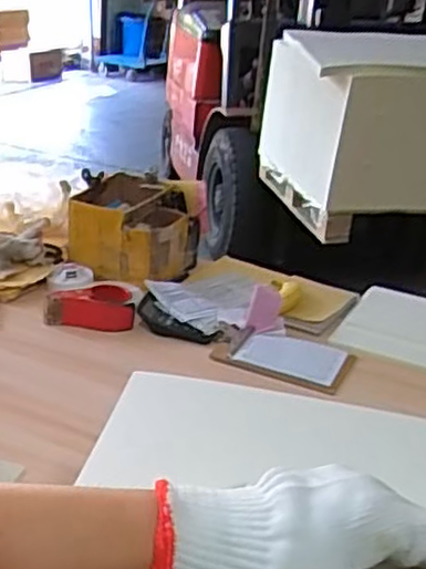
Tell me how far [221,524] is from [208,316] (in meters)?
0.974

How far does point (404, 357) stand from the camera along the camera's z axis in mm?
1261

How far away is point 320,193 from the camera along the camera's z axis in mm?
2383

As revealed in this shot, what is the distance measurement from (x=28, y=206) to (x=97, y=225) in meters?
0.245

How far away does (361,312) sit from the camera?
4.573 feet

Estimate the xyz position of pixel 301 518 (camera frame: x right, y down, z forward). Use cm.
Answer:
(3.9, 10.3, 31.2)

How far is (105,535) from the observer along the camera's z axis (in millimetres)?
306

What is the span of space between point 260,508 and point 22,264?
1.171 metres

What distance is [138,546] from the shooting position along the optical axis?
30.7 cm

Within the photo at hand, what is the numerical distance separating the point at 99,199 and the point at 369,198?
101.6 centimetres

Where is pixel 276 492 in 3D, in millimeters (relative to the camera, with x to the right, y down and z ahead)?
(29, 95, 328)

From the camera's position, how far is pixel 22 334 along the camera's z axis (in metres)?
1.231

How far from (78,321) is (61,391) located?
20.3 cm

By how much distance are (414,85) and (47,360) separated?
1438mm

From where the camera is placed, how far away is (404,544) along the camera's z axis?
304 mm

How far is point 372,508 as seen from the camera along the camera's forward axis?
0.310m

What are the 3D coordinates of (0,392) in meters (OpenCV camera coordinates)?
(-0.334, 0.168, 1.089)

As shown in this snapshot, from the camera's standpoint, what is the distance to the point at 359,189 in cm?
231.9
